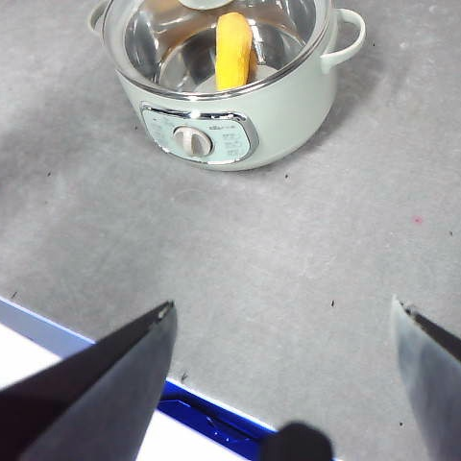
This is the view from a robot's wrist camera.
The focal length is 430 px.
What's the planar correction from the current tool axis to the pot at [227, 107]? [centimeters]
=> 6.0 centimeters left / 3.2 centimeters up
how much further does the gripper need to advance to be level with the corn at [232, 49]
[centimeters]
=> 42.1 centimeters
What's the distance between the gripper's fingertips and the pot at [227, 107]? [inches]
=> 12.4 inches
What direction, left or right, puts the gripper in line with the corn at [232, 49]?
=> left
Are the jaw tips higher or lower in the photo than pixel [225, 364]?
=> higher
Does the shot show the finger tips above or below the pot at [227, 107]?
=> below
